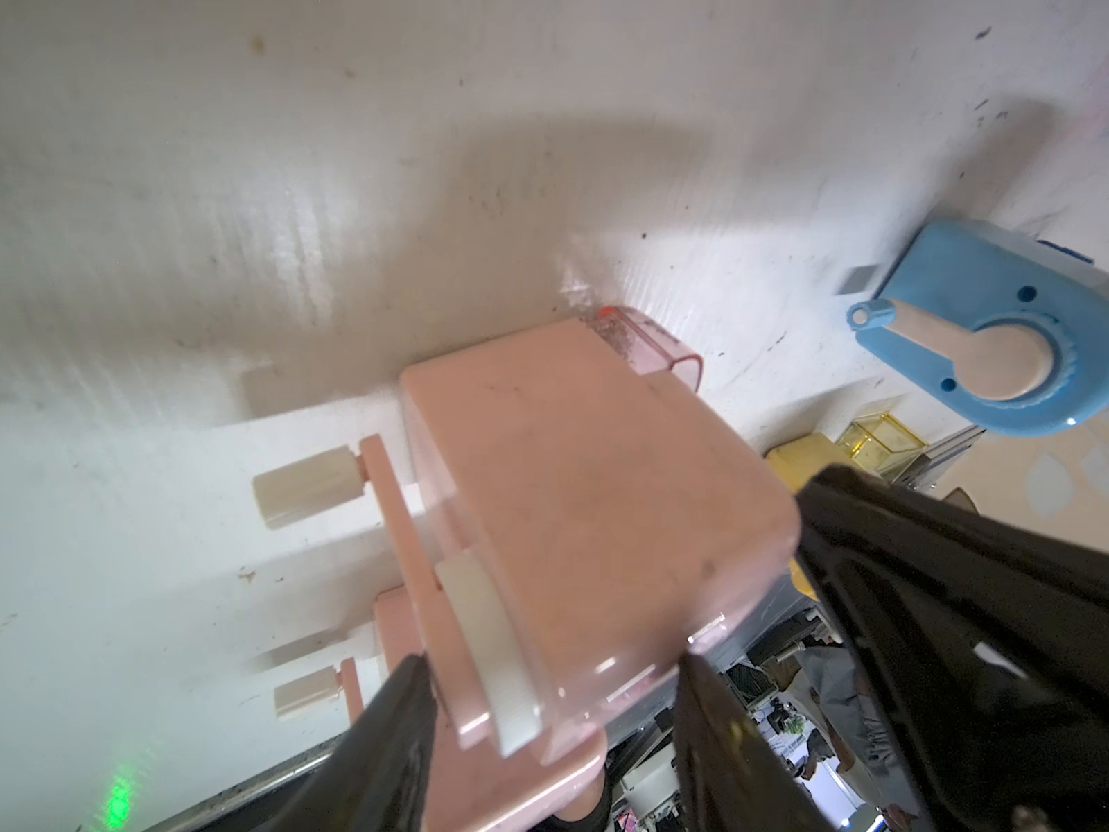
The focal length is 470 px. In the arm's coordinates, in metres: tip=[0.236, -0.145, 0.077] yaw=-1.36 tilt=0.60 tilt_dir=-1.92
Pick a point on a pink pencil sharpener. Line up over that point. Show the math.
Pink pencil sharpener: pixel (581, 490)
Going straight down, the gripper lands at: (554, 678)
Offset right in the picture ≈ 0.016 m
Offset up in the picture ≈ 0.029 m
Picture right, in the arm's axes = (cos(yaw), sin(yaw)) = (cos(-1.36), sin(-1.36)) = (0.209, -0.978)
Picture up, in the arm's axes = (-sin(yaw), cos(yaw)) = (0.978, 0.209)
Move = offset right × picture right + offset up × picture up = 0.016 × (0.209, -0.978) + 0.029 × (0.978, 0.209) = (0.032, -0.010) m
New position = tip + move = (0.236, -0.145) + (0.032, -0.010) = (0.268, -0.155) m
Length of the move = √(0.032² + (-0.010)²) = 0.034 m
Lined up before moving (within 0.02 m)? 0.034 ≥ 0.02, so no
